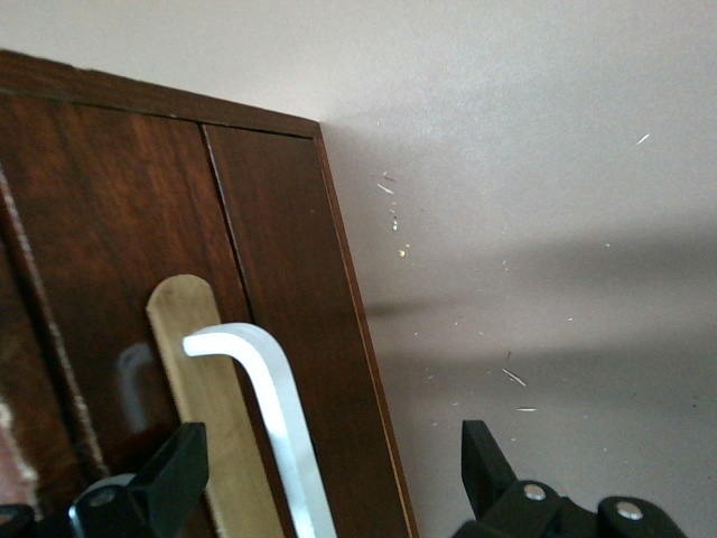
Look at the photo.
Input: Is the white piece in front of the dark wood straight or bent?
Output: It is bent, curving over at its top end.
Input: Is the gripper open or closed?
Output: The gripper is open, with a wide gap between its two black jaws.
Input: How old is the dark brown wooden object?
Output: The photo doesn't show how old it is, so I can't tell.
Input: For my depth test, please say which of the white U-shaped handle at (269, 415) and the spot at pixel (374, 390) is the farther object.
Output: The spot at pixel (374, 390).
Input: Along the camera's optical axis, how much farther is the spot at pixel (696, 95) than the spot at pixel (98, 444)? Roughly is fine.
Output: 9 cm.
